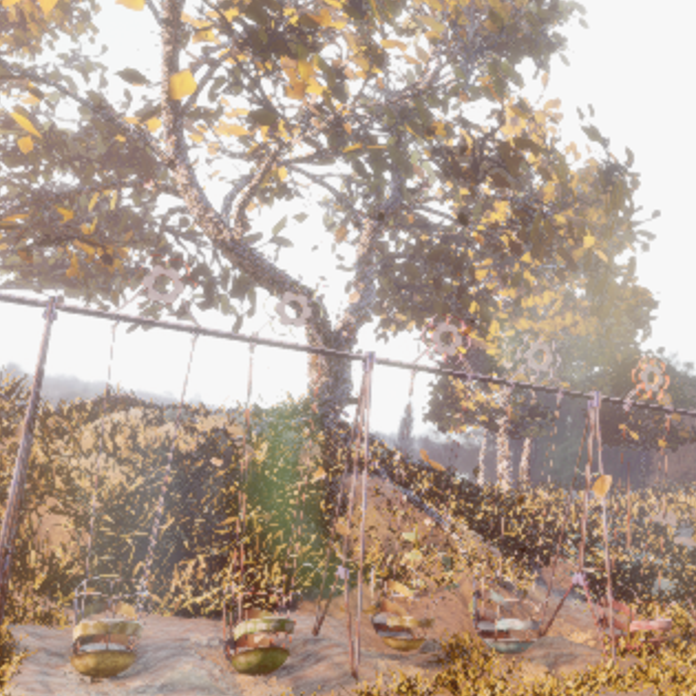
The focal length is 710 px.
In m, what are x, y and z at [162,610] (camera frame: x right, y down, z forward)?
(-4.04, 5.98, 16.69)

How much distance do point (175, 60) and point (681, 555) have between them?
1152 inches

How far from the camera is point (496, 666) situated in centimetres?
1425

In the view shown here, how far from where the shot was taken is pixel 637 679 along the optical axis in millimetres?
13021

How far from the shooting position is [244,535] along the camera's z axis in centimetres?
1980

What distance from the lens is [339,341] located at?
31.5 metres

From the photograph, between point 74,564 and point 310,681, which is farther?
point 74,564

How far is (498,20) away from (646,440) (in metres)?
39.1

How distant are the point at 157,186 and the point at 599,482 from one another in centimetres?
1961

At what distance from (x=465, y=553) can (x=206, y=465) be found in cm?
801

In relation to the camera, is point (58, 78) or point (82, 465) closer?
point (82, 465)

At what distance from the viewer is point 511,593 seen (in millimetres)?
20360

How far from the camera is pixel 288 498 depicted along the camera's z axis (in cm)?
2124

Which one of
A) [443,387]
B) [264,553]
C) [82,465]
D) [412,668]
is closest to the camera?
[412,668]

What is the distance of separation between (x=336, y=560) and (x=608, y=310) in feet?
70.6

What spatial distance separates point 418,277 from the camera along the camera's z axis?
1986 inches

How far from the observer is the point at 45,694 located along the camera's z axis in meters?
11.3

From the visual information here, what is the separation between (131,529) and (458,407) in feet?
125

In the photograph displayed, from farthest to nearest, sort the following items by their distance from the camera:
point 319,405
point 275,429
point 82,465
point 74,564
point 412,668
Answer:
point 319,405
point 275,429
point 82,465
point 74,564
point 412,668

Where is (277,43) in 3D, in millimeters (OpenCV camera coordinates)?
(-1774, -8469, 20557)

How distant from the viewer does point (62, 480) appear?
66.7ft

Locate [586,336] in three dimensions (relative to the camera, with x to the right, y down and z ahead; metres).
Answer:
(19.54, -0.85, 54.94)

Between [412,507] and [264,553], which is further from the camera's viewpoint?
[412,507]
